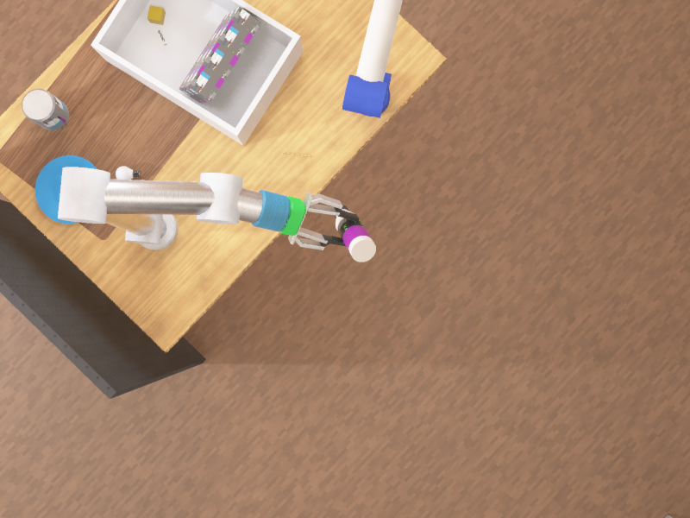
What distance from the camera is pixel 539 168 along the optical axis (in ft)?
9.760

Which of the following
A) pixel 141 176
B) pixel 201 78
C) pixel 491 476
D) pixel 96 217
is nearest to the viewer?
pixel 96 217

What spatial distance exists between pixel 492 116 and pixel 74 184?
1874 millimetres

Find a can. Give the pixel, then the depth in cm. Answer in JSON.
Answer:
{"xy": [45, 110], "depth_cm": 194.7}

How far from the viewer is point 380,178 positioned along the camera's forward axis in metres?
2.974

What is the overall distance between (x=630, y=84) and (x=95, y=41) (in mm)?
1838

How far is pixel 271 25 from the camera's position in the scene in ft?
6.411

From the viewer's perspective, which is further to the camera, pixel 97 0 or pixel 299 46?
pixel 97 0

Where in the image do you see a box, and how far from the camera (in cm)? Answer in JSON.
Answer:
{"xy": [220, 55], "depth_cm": 189.8}

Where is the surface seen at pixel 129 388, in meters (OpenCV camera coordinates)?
(-0.465, 0.279, 1.918)

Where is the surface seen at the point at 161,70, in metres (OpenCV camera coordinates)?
(-0.426, -0.438, 2.060)

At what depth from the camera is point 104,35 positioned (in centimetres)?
195.3

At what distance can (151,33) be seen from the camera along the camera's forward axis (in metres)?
2.065

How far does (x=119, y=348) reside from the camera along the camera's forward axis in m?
2.121

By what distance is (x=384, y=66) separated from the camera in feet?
5.202

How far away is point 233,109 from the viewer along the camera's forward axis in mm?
2055

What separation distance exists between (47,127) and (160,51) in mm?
311

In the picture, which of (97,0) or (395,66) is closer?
(395,66)

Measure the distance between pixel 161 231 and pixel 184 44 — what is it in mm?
450
